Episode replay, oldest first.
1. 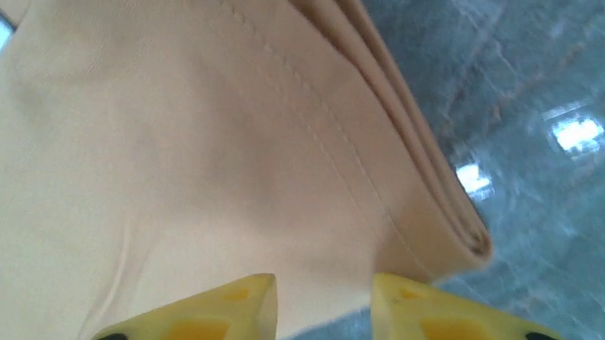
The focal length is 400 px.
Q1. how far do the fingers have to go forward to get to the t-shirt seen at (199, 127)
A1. ~0.024 m

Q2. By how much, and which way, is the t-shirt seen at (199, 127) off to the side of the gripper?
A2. Left 0.032 m

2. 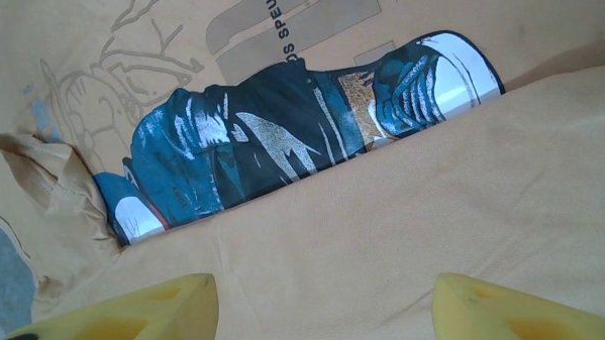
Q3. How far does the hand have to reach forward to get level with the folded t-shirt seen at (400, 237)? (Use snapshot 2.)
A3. ~0.083 m

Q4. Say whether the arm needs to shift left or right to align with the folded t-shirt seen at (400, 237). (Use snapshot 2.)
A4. Right

